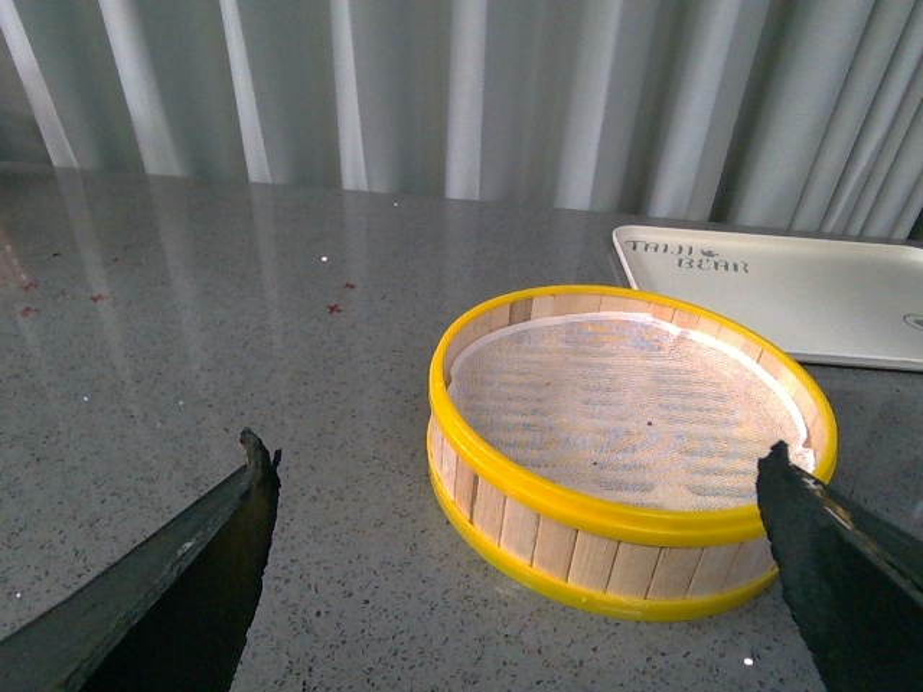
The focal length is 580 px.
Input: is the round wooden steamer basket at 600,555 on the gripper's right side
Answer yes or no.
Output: Yes
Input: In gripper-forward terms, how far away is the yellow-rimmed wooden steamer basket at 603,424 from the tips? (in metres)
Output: 0.203
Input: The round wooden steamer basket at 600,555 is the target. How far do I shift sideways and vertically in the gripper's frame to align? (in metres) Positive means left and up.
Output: (-0.052, -0.130)
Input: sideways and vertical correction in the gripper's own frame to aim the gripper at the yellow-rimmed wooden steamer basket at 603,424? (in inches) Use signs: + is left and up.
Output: (-3.1, -5.6)
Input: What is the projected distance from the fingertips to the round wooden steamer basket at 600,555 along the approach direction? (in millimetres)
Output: 94
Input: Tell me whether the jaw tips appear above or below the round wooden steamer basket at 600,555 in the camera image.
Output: Above
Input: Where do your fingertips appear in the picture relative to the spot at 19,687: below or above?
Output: Above
